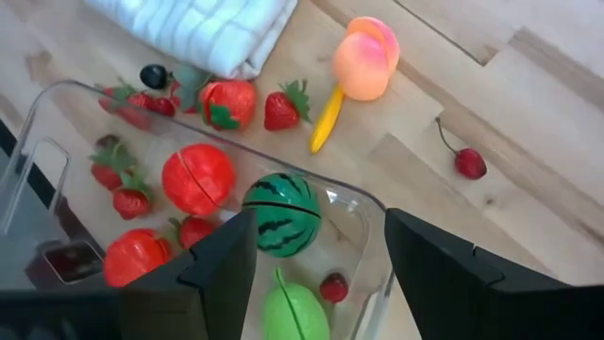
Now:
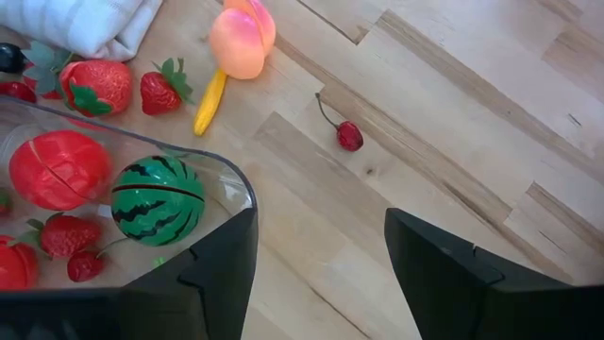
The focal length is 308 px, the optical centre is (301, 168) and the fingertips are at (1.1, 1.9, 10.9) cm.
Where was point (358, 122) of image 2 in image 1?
[481, 149]
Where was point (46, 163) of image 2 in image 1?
[192, 174]
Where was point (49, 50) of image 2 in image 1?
[192, 72]
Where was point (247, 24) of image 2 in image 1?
[374, 49]
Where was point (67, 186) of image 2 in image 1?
[205, 194]
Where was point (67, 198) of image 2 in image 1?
[204, 204]
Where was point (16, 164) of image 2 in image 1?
[167, 172]
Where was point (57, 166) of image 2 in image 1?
[199, 176]
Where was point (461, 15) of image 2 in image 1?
out of view
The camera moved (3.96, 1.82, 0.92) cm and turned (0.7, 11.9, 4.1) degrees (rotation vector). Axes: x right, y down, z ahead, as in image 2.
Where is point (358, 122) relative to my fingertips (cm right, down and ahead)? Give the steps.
In image 1: (481, 149)
Lens distortion: small
Without the rotation = (481, 149) rotated by (-0.7, -11.9, -4.1) degrees = (402, 145)
Parallax in x = 402 - 358 = 44 px
Pixels from centre = 402 - 301 = 101 px
Depth = (focal length * move right - pixels from centre * move ahead) / parallax = (308 * 3.96 - 101 * 0.92) / 44 = (1219.68 - 92.92) / 44 = 1126.76 / 44 = 25.6 cm
Right of the camera = (x - centre x) * depth / focal length = (358 - 301) * 25.6 / 308 = 4.7 cm
Down from the camera = (y - centre y) * depth / focal length = (122 - 168) * 25.6 / 308 = -3.8 cm
Offset = (right, down, depth) - fingertips = (4.7, -3.8, 25.6) - (1.1, 1.9, 10.9) = (3.6, -5.7, 14.7) cm
If I closed now, would that point be between the fingertips? no
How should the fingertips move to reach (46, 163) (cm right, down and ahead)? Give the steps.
In image 1: (192, 174)
Lens distortion: small
Without the rotation = (192, 174) rotated by (-0.7, -11.9, -4.1) degrees = (114, 190)
Parallax in x = 114 - 46 = 68 px
Pixels from centre = 114 - 301 = -187 px
Depth = (focal length * move right - pixels from centre * move ahead) / parallax = (308 * 3.96 - (-187) * 0.92) / 68 = (1219.68 - (-172.04)) / 68 = 1391.72 / 68 = 20.5 cm
Right of the camera: about -17.2 cm
Down from the camera: about -0.3 cm
Offset = (right, down, depth) - fingertips = (-17.2, -0.3, 20.5) - (1.1, 1.9, 10.9) = (-18.3, -2.2, 9.6) cm
If I closed now, would that point be between the fingertips? no
